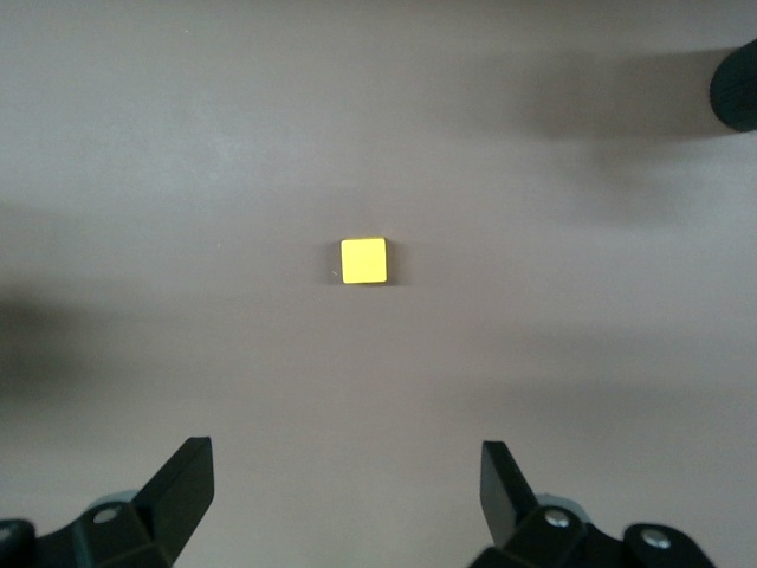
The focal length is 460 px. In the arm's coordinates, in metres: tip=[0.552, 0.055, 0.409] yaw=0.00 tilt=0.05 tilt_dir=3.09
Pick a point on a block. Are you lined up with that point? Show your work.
Block: at (363, 255)
Going straight down, the gripper lands at: (386, 295)
Error right in the image ≈ -0.023 m
Error up in the image ≈ 0.054 m
Image right, in the arm's axes = (cos(yaw), sin(yaw)) = (cos(0.00), sin(0.00)) = (1.000, 0.000)
Image up, in the arm's axes = (-sin(yaw), cos(yaw)) = (0.000, 1.000)
Move = error right × image right + error up × image up = -0.023 × (1.000, 0.000) + 0.054 × (0.000, 1.000) = (-0.023, 0.054) m
New position = tip + move = (0.552, 0.055) + (-0.023, 0.054) = (0.529, 0.109) m
Distance to move = √((-0.023)² + 0.054²) = 0.059 m
Lined up (within 0.02 m)? 0.059 ≥ 0.02, so no
